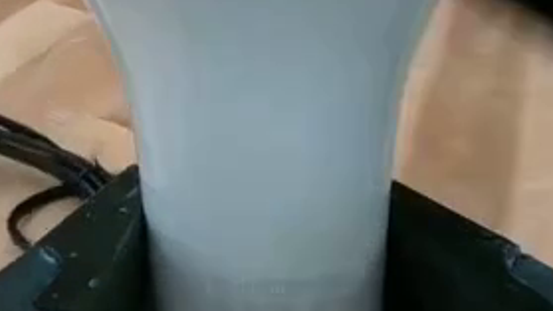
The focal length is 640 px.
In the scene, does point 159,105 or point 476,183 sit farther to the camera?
point 476,183

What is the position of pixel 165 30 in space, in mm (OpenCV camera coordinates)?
(-11, -13, 65)

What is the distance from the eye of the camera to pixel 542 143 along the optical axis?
0.318m

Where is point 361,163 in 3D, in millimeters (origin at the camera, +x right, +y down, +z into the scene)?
(9, 1, 77)

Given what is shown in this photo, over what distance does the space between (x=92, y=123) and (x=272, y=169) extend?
228 millimetres

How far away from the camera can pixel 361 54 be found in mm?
68

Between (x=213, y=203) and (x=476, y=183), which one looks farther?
(x=476, y=183)

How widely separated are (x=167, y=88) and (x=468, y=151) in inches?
9.90

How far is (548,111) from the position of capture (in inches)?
13.40

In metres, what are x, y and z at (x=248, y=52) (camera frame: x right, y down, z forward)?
(-0.003, -0.011, 0.065)

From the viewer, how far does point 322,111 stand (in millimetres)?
70

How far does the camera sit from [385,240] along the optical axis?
87mm

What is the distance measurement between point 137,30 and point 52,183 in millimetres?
202

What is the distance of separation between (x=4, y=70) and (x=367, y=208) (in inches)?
10.53

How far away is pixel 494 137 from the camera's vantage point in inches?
12.36

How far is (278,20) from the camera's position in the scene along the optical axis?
63 millimetres

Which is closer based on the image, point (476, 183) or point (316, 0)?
point (316, 0)

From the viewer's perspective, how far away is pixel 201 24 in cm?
6.3

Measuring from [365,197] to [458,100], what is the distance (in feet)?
0.881

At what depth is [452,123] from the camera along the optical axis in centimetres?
31.6
